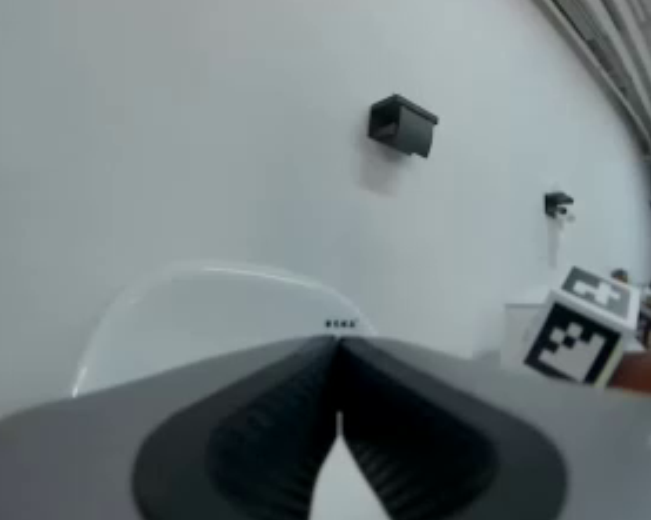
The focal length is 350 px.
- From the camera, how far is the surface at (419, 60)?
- 96.5 cm.
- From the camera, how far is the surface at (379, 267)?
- 92.5 cm.
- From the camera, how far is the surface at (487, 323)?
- 123.4 cm.
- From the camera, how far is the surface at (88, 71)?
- 50.5 cm.
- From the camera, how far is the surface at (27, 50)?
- 43.7 cm.
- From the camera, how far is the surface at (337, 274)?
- 85.1 cm.
